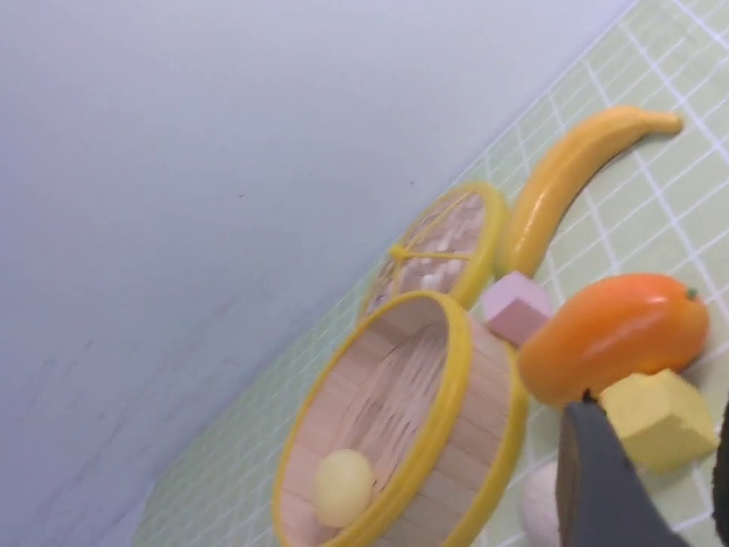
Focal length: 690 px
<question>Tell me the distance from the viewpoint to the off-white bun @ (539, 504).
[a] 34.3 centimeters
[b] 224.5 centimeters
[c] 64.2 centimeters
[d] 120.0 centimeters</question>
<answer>a</answer>
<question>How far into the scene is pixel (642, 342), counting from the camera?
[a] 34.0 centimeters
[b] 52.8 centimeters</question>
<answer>a</answer>
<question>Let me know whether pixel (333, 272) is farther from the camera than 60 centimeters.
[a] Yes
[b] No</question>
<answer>a</answer>
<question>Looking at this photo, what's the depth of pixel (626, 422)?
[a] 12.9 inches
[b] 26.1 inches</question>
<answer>a</answer>
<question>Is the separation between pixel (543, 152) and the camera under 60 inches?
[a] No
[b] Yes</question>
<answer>b</answer>
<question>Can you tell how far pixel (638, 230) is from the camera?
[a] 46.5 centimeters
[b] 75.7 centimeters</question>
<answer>a</answer>
